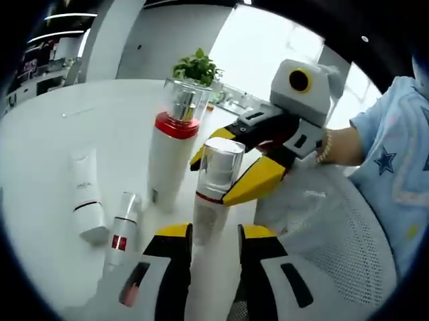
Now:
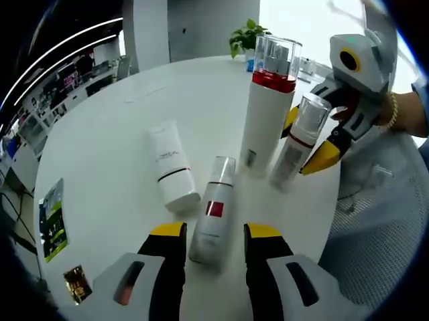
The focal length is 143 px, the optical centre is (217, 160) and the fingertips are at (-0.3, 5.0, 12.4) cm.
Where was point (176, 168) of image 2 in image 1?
[88, 200]
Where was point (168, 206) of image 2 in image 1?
[81, 236]
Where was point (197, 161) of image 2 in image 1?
[109, 194]
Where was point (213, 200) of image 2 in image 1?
[118, 235]
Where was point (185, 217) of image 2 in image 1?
[97, 247]
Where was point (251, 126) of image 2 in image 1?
[154, 167]
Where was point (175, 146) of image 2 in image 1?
[90, 177]
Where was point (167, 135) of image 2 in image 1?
[86, 164]
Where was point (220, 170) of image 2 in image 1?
[126, 207]
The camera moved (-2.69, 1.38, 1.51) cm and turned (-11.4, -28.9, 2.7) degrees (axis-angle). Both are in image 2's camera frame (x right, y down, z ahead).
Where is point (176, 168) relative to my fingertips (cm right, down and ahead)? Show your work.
In image 1: (88, 200)
Lens distortion: too large to triangulate
Depth ~ 15.5 cm
Right of the camera = (x - centre x) * depth / focal length = (176 - 217) * 15.5 / 143 = -4.4 cm
Down from the camera = (y - centre y) * depth / focal length = (168 - 160) * 15.5 / 143 = 0.9 cm
From the fingertips = (right, down, depth) - fingertips = (-4.4, 0.9, 15.5) - (-0.3, 5.0, 12.4) = (-4.1, -4.1, 3.1) cm
Between the fingers? no
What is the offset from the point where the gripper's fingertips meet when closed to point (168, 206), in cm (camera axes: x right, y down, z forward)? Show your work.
In image 1: (81, 236)
Lens distortion: too large to triangulate
Depth ~ 13.3 cm
Right of the camera ~ -4.9 cm
Down from the camera ~ 4.6 cm
From the fingertips = (right, down, depth) - fingertips = (-4.9, 4.6, 13.3) - (-0.3, 5.0, 12.4) = (-4.6, -0.4, 0.9) cm
Between the fingers? maybe
